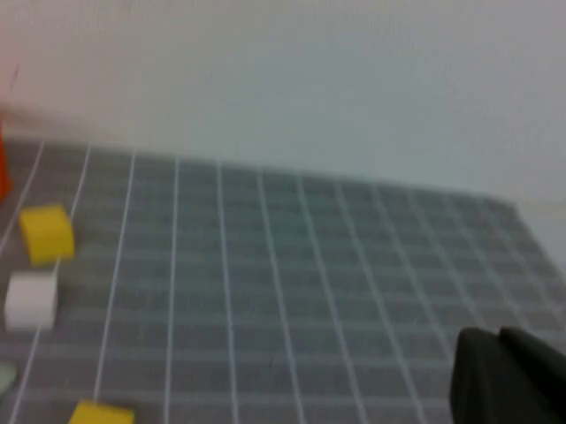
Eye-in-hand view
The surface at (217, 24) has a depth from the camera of 559 millimetres.
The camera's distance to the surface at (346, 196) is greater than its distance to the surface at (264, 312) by 182 millimetres.
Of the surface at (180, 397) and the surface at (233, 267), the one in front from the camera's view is the surface at (180, 397).
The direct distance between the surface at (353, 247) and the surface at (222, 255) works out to 146 millimetres.
